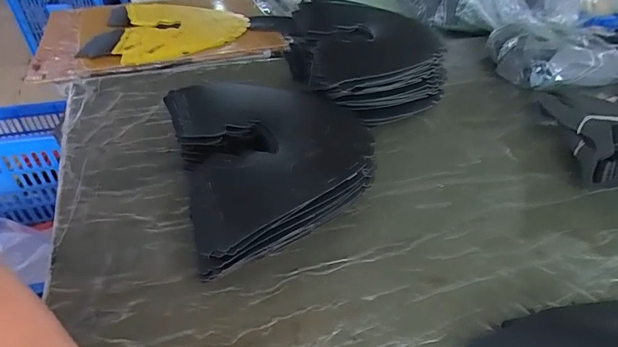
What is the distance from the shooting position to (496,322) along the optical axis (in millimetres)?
380

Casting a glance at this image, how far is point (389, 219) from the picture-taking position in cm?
46.3

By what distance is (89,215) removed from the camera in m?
0.423

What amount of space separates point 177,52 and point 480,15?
2.106 feet

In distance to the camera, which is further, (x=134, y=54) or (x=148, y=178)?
(x=134, y=54)

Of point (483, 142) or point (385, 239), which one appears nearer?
point (385, 239)

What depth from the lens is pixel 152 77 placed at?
0.659 meters

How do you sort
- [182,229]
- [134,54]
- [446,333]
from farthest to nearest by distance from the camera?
[134,54]
[182,229]
[446,333]

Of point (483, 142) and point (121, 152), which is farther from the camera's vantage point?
point (483, 142)

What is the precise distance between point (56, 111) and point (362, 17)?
100.3 cm

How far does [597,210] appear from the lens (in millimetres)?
495

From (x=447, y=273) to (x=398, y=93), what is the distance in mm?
288

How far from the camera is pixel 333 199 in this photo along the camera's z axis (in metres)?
0.403

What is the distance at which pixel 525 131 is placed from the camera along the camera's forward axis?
61.2 cm

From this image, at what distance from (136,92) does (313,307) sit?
1.479 feet

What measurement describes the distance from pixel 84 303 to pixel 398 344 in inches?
11.54

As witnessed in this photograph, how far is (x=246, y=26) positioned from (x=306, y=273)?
602mm

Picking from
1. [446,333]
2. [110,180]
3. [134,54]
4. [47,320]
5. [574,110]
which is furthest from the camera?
[134,54]

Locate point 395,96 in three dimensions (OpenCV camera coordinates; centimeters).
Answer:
(13.3, -11.9, 58.7)

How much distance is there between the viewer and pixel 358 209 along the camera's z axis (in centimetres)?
46.9

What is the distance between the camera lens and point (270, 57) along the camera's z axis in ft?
2.437

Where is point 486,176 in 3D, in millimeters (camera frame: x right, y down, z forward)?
(246, 4, 529)

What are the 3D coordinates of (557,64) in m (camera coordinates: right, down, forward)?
(0.411, -0.180, 0.631)
